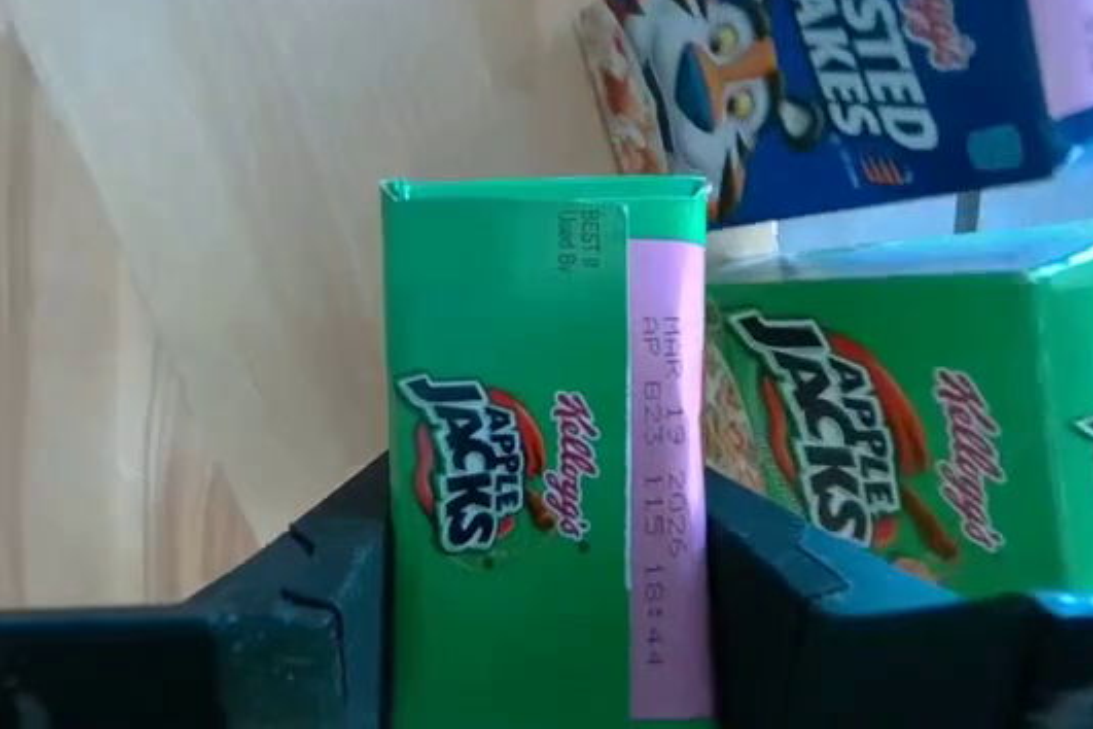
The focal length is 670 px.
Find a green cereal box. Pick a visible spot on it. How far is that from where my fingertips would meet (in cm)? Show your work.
Where the fingertips would meet: pixel (534, 473), depth ~ 10.9 cm
Green cereal box: pixel (548, 268), depth ~ 7.4 cm
Forward = object depth - fingertip depth = 7.4 - 10.9 = -3.5 cm
Right of the fingertips ~ -0.2 cm
Down from the fingertips ~ -2.8 cm
Straight-line distance = sqrt(forward**2 + right**2 + down**2) = sqrt((-3.5)**2 + (-0.2)**2 + (-2.8)**2) = 4.5 cm
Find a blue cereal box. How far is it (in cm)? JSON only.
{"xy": [836, 97], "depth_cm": 13.0}
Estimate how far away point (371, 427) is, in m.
0.20
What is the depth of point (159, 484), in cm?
32.0
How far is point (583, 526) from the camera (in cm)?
7.4
